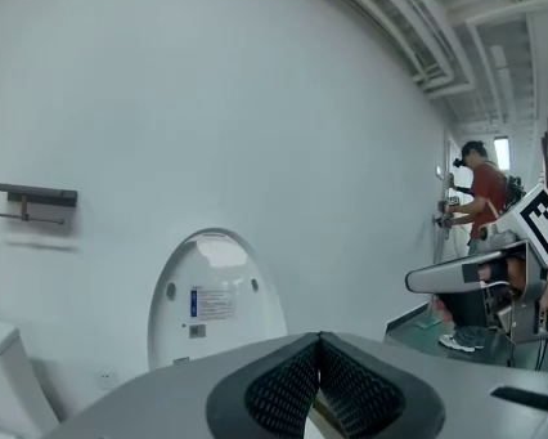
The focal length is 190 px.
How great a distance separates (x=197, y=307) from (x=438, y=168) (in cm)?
221.4

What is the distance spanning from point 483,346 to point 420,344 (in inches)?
19.56

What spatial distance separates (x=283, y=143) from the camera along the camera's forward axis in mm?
798

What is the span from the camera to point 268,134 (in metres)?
0.768

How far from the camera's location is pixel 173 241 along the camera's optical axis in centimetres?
63.4

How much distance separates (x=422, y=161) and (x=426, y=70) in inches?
33.16

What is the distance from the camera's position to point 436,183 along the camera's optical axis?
4.840 feet

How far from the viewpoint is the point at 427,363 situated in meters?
0.050

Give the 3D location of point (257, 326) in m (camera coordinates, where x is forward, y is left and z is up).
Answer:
(0.636, 0.068, -0.372)

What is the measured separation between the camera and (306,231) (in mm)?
849

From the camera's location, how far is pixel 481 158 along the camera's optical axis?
37.61 inches

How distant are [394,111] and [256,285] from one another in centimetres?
144.6

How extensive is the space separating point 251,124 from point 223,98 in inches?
5.71

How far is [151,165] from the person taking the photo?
0.602 m

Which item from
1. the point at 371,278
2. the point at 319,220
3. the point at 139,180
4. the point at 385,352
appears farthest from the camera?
the point at 371,278

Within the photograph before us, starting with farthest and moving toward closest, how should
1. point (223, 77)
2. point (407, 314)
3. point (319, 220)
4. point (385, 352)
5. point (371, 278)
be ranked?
point (407, 314) → point (371, 278) → point (319, 220) → point (223, 77) → point (385, 352)

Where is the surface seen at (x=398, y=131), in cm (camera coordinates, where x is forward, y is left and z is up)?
(115.7, -85.7, 65.6)

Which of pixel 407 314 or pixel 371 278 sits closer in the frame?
pixel 371 278

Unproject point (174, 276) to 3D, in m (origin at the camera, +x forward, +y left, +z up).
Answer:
(0.541, 0.292, -0.157)

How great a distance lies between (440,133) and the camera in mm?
1532

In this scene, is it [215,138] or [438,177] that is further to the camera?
[438,177]

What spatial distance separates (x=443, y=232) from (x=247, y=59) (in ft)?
7.287

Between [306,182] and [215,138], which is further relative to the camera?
[306,182]
